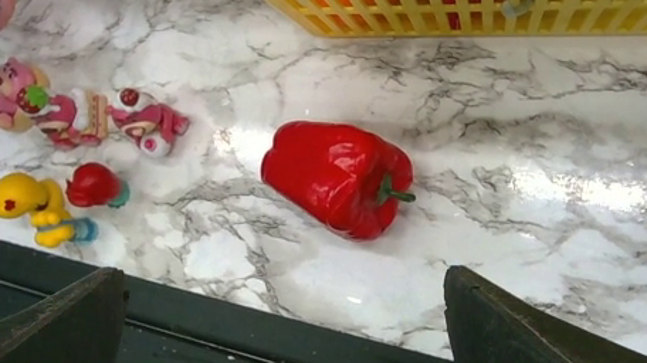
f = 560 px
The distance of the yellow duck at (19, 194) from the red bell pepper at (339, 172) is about 263 mm.
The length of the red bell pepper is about 94 mm.
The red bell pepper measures 61 mm across.
